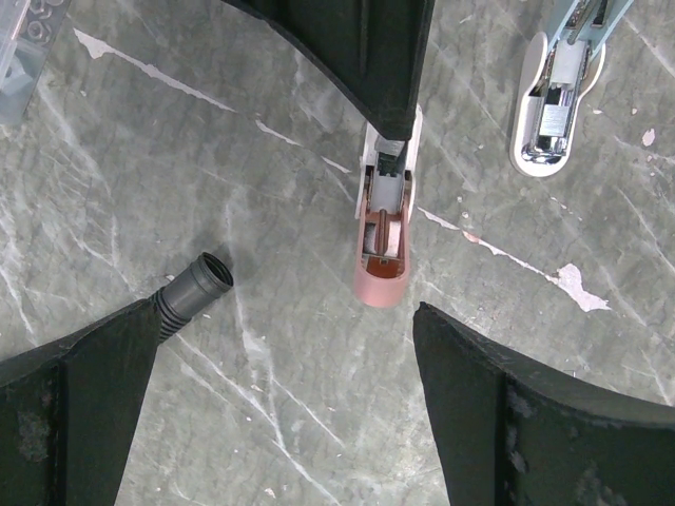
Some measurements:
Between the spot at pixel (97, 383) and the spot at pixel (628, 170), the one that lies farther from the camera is the spot at pixel (628, 170).
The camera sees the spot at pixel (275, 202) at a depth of 25.1 cm.
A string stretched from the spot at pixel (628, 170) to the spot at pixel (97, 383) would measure 25.8 cm.
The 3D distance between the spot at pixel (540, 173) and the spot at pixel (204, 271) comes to 17.8 cm.
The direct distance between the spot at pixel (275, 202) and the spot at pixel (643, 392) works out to 22.6 cm.
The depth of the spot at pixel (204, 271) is 23.2 cm.
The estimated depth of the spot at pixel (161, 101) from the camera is 24.5 cm.
